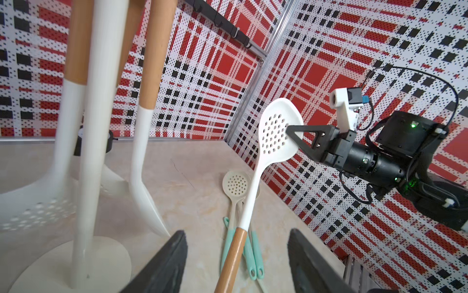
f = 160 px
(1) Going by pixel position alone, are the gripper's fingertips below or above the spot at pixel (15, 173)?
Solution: below
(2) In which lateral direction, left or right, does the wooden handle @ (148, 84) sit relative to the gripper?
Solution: left
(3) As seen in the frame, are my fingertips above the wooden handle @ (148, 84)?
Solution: no
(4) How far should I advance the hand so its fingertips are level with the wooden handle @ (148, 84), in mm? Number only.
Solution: 105
